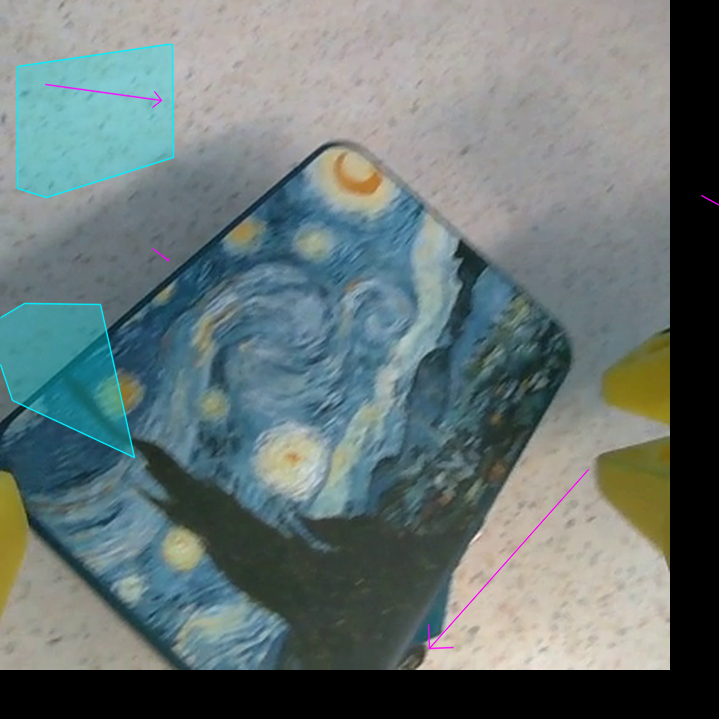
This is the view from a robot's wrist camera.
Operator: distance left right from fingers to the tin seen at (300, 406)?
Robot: Left: 1.3 cm.
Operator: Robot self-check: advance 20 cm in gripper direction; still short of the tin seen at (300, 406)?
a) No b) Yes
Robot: a
